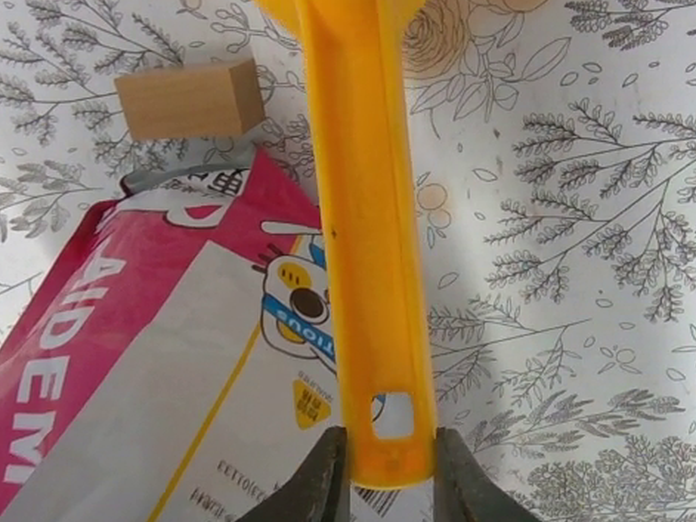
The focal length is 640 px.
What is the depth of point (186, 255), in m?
0.214
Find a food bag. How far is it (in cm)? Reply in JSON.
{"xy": [152, 405], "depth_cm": 16.4}
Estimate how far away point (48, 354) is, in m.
0.191
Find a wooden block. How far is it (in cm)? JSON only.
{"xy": [183, 102], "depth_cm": 24.6}
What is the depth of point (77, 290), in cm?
21.3
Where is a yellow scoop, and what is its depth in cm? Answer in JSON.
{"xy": [349, 25], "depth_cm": 13.5}
